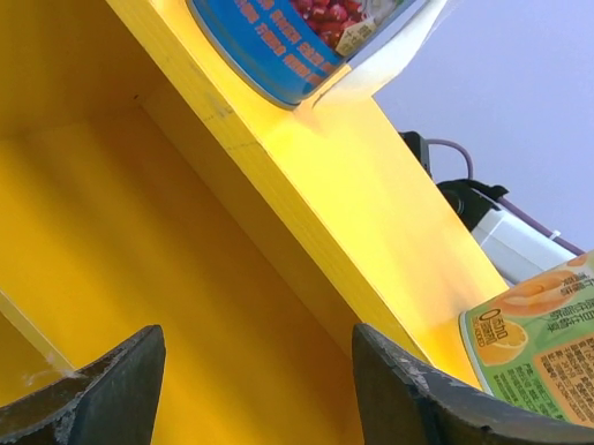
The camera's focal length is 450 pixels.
fingertip approach distance the pale-lidded can at (544, 342) (centimetres): 1.3
the pale-lidded can at (544, 342) sideways correction (centimetres; use signs: + is right): 11.7
